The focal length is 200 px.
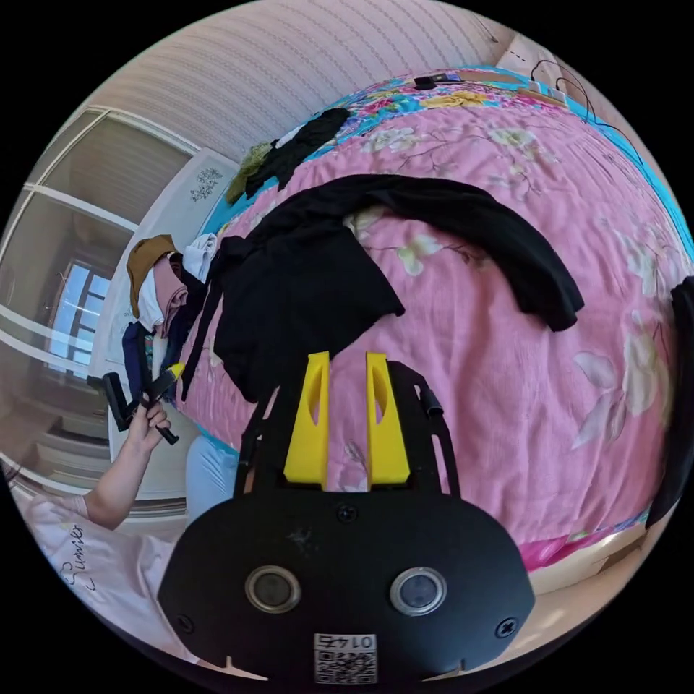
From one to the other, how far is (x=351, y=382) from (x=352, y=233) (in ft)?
1.018

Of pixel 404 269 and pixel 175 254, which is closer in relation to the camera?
pixel 404 269

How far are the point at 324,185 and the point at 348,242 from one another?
0.934 feet

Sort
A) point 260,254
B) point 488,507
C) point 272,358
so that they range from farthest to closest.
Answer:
point 260,254 → point 272,358 → point 488,507

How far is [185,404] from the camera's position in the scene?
0.834 metres

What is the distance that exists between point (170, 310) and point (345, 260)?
0.962 metres

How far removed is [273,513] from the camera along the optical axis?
0.044 metres

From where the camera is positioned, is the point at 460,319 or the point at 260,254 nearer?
the point at 460,319

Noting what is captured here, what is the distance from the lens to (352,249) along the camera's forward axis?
37.7 cm

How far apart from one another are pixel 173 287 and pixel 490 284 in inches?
45.74

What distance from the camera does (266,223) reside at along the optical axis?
60.2 cm

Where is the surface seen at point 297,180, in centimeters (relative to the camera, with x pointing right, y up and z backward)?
(-20.9, 72.7, -64.9)

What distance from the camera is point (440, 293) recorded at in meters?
0.277

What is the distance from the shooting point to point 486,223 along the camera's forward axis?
0.217 meters

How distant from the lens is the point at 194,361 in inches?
30.73

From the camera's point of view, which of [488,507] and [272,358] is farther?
[272,358]

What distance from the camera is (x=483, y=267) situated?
243 mm

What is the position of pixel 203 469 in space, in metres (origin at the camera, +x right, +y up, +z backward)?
(-0.597, -0.471, -0.642)

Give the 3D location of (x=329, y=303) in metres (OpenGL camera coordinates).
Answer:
(-0.034, 0.095, -0.371)

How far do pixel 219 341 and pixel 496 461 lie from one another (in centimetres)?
76.2

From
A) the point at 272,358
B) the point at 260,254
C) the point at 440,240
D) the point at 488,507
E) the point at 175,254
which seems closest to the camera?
the point at 488,507

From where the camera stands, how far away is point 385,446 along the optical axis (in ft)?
0.226

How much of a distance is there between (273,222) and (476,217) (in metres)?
0.603
